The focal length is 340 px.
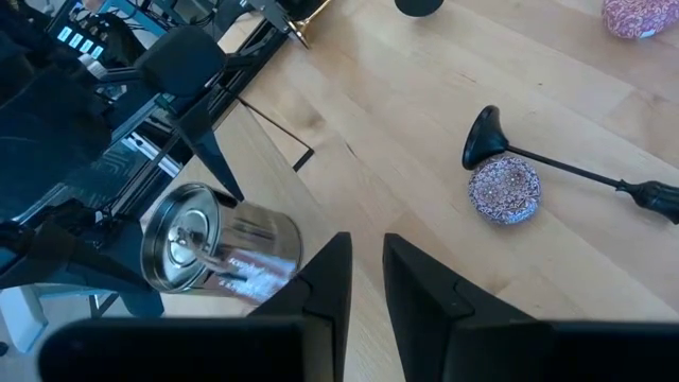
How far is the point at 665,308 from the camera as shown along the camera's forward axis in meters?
0.269

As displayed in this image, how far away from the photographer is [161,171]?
667 mm

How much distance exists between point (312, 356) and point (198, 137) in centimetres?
19.5

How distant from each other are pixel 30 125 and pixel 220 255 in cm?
11.6

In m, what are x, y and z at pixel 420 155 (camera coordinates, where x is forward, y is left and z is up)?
(0.419, -0.100, 0.041)

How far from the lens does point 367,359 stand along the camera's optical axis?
1.232 feet

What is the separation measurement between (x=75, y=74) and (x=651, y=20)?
0.440m

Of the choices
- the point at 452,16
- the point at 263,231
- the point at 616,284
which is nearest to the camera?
the point at 263,231

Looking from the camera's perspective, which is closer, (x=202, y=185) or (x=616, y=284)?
(x=202, y=185)

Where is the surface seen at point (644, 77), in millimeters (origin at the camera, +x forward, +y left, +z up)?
(324, -291, 106)

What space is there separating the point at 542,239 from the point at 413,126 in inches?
7.73

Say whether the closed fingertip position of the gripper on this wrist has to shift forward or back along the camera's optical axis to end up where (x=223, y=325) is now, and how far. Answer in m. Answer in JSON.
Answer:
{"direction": "back", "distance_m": 0.073}

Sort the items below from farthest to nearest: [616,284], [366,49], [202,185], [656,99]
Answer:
[366,49] > [656,99] > [616,284] > [202,185]

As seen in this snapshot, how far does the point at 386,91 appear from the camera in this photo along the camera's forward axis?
476mm

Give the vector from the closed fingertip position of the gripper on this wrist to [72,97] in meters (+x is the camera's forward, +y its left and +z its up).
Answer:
(0.028, 0.117, 0.056)

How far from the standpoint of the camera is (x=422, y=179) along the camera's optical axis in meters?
0.408

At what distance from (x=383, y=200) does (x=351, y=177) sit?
59 mm

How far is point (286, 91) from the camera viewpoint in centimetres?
58.6

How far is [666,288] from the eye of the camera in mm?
272

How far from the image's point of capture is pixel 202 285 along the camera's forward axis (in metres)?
0.218

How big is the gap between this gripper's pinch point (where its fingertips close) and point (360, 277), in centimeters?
31.3

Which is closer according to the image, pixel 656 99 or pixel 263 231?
pixel 263 231

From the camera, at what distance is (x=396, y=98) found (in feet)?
1.523

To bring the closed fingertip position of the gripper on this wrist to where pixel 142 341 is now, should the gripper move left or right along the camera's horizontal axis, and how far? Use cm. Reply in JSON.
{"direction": "left", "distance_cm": 3.0}

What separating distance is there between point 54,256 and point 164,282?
6.0 cm

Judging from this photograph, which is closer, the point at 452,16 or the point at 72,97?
the point at 72,97

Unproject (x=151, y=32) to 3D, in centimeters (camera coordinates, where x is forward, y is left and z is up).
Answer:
(178.7, 98.2, 82.3)
